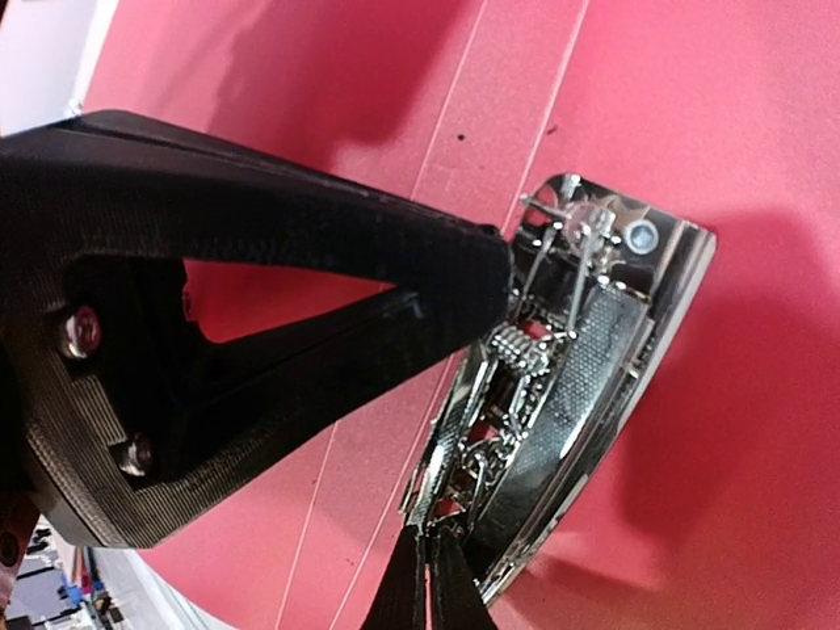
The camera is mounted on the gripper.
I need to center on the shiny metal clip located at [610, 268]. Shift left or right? right
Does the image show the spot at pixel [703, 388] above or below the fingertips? above
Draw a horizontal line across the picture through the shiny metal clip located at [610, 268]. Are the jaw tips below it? yes
